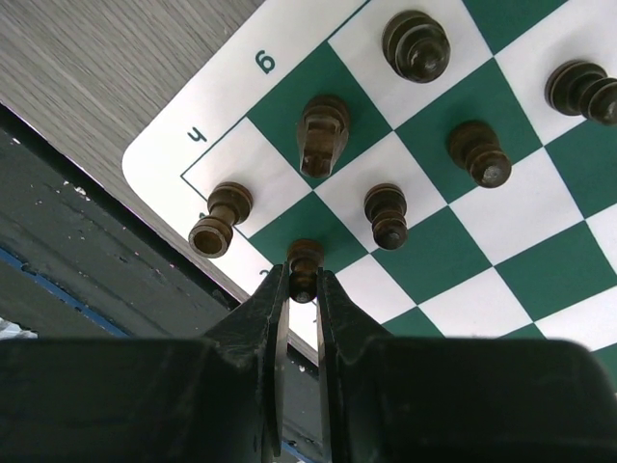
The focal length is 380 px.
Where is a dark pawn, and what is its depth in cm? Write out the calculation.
Position in the image: (579, 87)
Edge pixels: (579, 114), (592, 63)
Apparent span = √((592 - 579)² + (114 - 63)²) = 53 px
Actual span ≈ 1.6 cm
Depth = focal length · actual span / apparent span = 380 · 1.6 / 53 = 11.5 cm
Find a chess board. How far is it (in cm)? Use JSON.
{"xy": [515, 259], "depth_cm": 15.4}
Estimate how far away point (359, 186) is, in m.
0.143
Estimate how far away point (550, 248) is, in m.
0.149
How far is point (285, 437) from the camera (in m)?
0.241
